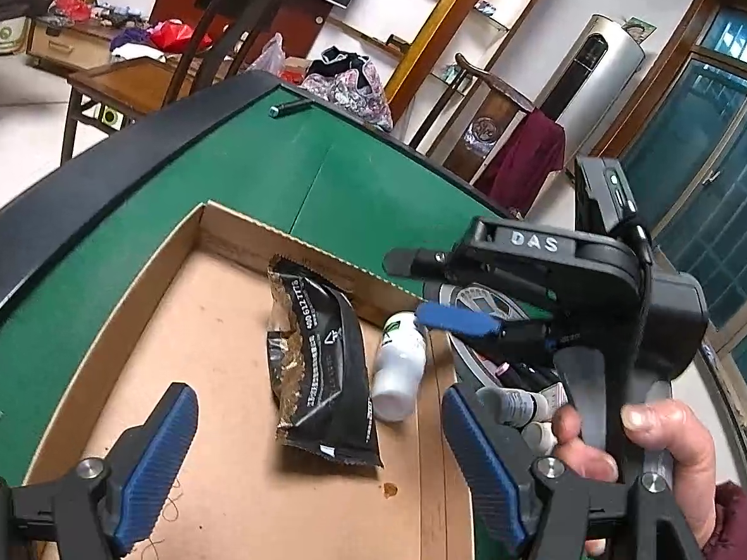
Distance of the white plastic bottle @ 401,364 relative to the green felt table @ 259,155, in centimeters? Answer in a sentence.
The actual distance between the green felt table @ 259,155 and the white plastic bottle @ 401,364 is close to 28.5 cm.
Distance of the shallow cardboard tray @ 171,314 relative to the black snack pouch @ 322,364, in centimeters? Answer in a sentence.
The actual distance between the black snack pouch @ 322,364 and the shallow cardboard tray @ 171,314 is close to 9.4 cm.
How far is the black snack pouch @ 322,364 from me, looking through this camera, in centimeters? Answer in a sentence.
Seen from the camera, the black snack pouch @ 322,364 lies at a depth of 20.1 cm.
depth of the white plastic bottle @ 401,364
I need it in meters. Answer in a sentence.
The range from the camera to the white plastic bottle @ 401,364 is 0.232 m.
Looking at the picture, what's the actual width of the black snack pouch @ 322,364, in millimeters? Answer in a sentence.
The span of the black snack pouch @ 322,364 from edge to edge is 55 mm.
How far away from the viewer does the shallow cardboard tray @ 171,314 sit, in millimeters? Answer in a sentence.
In this image, the depth of the shallow cardboard tray @ 171,314 is roughly 216 mm.
